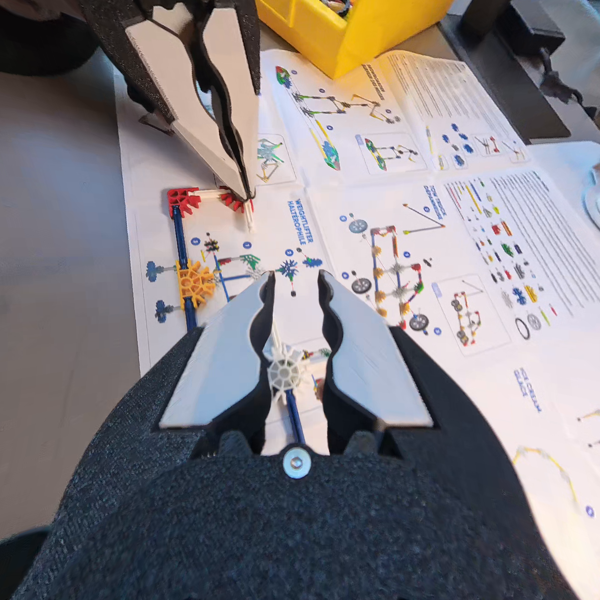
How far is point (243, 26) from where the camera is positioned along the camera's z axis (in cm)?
15.1

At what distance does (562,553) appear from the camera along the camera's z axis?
0.16 meters

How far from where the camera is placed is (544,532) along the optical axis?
16.5 centimetres

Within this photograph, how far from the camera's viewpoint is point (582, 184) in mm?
302

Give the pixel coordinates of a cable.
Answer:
[547, 66]

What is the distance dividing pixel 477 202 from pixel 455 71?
0.700ft

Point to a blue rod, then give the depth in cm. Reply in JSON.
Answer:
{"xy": [295, 418], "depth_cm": 16.0}

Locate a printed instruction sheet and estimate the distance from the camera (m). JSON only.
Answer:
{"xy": [373, 207], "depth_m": 0.234}

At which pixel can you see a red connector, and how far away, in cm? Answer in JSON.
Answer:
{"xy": [232, 202], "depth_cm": 20.7}

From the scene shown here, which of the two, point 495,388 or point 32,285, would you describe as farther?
point 495,388

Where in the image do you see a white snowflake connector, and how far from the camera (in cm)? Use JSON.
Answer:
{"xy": [284, 373], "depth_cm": 17.0}

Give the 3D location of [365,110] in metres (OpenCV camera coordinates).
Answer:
(0.071, -0.207, 0.275)

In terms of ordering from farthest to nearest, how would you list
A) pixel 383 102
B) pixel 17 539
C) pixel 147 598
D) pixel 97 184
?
1. pixel 383 102
2. pixel 97 184
3. pixel 17 539
4. pixel 147 598

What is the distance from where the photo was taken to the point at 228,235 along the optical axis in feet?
0.65

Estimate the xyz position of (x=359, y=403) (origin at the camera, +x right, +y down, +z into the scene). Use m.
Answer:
(0.016, 0.028, 0.068)

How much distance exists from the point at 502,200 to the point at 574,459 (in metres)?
0.24

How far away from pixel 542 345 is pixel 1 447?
377 mm

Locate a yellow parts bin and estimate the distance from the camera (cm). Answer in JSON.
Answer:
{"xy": [341, 32], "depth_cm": 23.3}

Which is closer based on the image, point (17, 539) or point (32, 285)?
point (17, 539)

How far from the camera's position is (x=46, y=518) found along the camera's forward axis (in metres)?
0.13

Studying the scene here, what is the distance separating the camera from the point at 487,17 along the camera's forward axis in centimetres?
35.9

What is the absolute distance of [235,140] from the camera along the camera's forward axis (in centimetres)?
17.2

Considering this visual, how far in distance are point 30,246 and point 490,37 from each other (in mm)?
636
